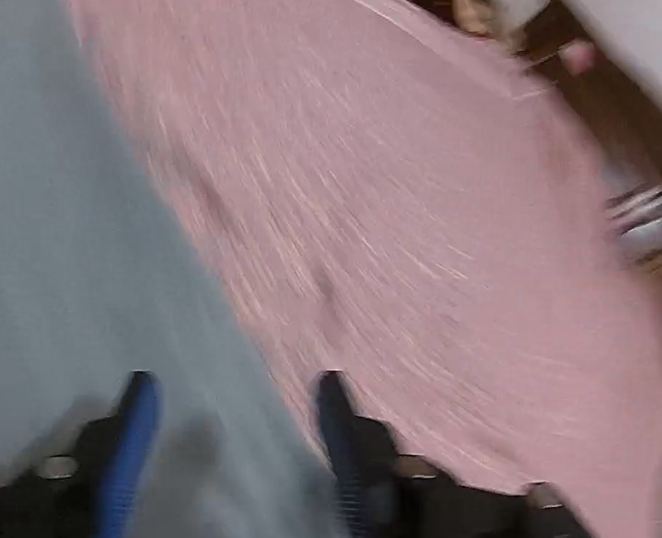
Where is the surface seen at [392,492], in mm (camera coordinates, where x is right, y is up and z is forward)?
(14, -44, 79)

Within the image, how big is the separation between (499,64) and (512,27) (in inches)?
23.21

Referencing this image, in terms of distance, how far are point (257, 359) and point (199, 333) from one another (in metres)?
0.033

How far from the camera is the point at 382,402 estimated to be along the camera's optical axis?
25.1 cm

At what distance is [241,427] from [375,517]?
124 mm

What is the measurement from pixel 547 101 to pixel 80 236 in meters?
1.605

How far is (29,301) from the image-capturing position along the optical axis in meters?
0.142

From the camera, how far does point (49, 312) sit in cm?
14.6

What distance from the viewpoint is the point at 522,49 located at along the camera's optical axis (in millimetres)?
1667

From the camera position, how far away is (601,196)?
1.248m

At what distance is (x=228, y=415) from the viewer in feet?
0.605

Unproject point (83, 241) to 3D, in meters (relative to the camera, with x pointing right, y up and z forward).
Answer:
(-0.107, 0.012, 0.169)

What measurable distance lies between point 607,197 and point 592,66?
674 mm

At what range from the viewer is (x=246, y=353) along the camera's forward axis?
20.6 cm

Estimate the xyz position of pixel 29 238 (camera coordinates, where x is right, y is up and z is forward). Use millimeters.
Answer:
(-124, 13, 151)

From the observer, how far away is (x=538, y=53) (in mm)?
1625

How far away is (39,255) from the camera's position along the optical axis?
152 mm
